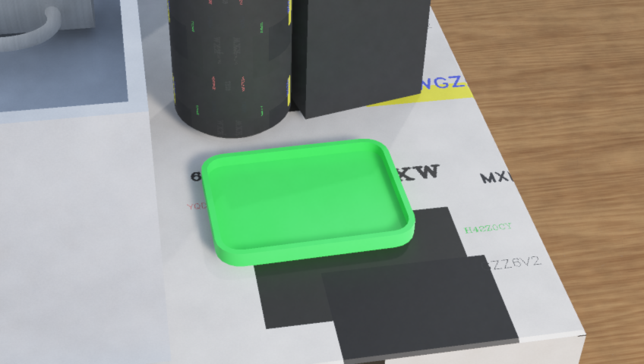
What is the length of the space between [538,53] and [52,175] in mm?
1982

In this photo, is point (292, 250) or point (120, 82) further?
point (120, 82)

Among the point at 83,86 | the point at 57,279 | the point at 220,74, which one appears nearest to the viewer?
the point at 57,279

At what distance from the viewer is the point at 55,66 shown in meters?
0.810

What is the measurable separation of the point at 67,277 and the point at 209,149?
8.22 inches

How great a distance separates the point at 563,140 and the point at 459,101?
55.94 inches

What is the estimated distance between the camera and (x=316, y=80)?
757 mm

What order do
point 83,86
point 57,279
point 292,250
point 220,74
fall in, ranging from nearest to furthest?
point 57,279, point 292,250, point 220,74, point 83,86

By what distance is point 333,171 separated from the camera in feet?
2.398

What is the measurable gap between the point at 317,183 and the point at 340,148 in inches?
1.38

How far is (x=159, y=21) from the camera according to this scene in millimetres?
863

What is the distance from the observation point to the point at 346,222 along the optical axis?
695mm

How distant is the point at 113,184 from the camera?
0.525 m

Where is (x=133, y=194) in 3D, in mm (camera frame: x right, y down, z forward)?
(-89, 6, 531)

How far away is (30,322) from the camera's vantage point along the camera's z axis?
0.575 m

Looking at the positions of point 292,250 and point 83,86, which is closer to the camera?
point 292,250

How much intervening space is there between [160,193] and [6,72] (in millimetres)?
173

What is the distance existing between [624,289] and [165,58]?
124.6 cm

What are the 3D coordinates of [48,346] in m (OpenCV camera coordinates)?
(-0.142, 0.086, 0.588)

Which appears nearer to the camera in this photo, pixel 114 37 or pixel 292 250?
pixel 292 250

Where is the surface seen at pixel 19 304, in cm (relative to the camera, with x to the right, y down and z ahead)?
(-15.1, 6.1, 56.5)

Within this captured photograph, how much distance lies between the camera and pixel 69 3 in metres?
0.804

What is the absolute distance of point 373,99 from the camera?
2.585ft
